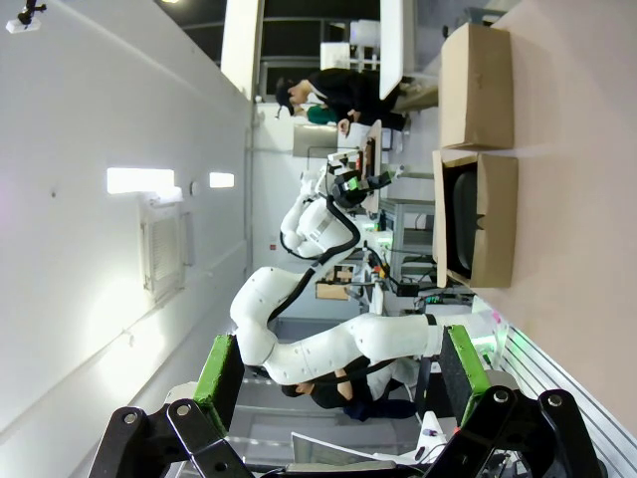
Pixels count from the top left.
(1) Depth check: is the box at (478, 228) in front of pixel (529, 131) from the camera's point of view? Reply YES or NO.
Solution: NO.
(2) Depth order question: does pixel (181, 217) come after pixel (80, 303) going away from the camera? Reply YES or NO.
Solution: YES.
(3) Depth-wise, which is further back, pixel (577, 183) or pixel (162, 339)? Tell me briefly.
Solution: Ranking pixel (577, 183) and pixel (162, 339) by depth, the farther comes out as pixel (162, 339).
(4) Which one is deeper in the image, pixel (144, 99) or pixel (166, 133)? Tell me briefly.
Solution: Between pixel (166, 133) and pixel (144, 99), the greater distance from the camera belongs to pixel (166, 133).
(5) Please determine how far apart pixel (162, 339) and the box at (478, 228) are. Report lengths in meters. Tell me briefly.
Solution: The straight-line distance between pixel (162, 339) and the box at (478, 228) is 2.89 metres.
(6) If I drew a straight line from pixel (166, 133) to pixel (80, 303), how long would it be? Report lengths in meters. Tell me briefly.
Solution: From pixel (166, 133) to pixel (80, 303) it is 1.67 metres.
